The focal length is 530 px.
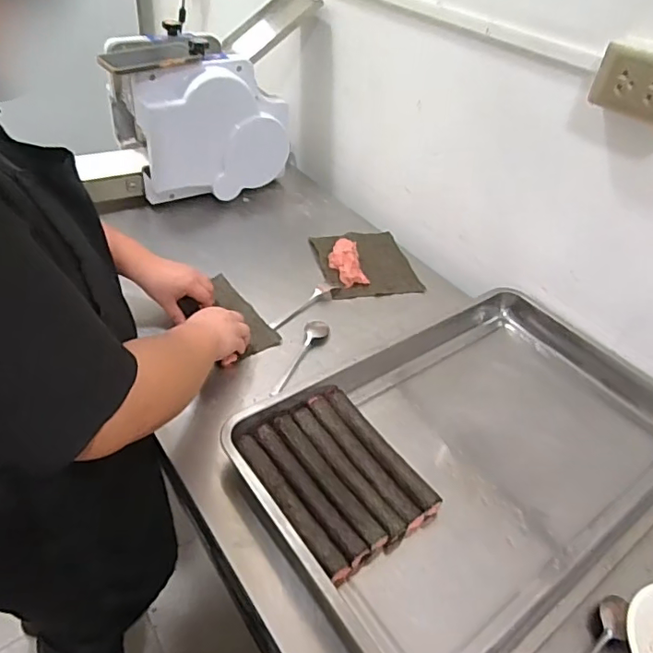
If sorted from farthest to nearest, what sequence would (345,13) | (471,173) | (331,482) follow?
(345,13) > (471,173) > (331,482)

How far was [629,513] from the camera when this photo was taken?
0.656 meters

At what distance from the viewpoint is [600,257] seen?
806mm

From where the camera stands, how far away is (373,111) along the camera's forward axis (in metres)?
1.098

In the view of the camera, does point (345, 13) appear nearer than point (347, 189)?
Yes

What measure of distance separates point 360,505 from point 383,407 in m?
0.185

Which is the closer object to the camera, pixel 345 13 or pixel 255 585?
pixel 255 585

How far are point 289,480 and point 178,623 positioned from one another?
0.827 meters

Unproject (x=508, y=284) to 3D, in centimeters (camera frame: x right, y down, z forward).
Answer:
(31.9, -7.4, 93.9)

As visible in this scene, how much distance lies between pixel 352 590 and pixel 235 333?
0.364m

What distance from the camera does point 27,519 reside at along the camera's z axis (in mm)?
569

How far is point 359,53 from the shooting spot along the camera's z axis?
3.501 feet

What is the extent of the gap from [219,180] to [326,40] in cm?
37.7

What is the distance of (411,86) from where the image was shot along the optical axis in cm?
98.9

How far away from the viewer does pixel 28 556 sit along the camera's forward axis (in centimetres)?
59.7

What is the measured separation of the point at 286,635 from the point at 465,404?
42.0cm

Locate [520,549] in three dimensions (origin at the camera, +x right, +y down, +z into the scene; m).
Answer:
(0.228, 0.262, 0.639)

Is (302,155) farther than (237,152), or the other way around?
(302,155)

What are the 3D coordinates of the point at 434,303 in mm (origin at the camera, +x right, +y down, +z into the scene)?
(190, -41, 941)

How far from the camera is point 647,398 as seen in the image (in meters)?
0.805

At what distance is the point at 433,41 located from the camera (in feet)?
2.984

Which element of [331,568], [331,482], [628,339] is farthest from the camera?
[628,339]

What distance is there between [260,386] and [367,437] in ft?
0.590
